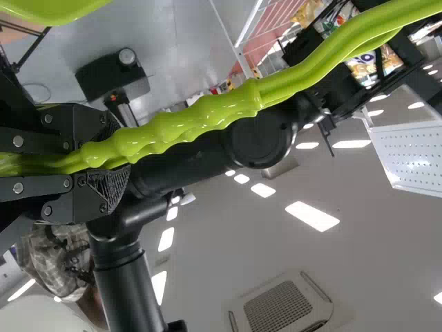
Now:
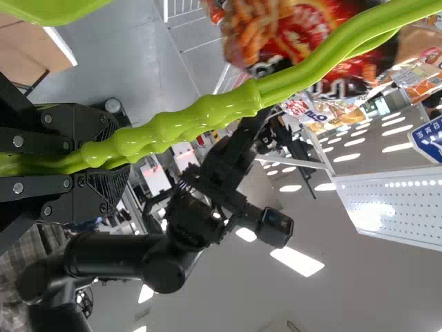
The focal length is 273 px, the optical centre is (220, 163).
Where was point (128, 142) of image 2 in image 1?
moved
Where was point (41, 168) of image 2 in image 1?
on the gripper
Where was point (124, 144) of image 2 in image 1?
moved
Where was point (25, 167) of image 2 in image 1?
on the gripper
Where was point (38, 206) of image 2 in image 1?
on the gripper
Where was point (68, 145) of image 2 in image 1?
on the gripper
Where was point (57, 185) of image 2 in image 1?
on the gripper
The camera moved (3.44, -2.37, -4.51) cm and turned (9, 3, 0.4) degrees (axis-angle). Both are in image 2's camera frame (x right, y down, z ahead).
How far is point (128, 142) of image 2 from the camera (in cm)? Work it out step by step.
In image 1: it moved, so can't triangulate
Depth by eye ≈ 12.9 cm
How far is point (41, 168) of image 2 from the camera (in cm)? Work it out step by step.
In image 1: it moves with the camera, so can't triangulate
Depth by eye ≈ 12.9 cm
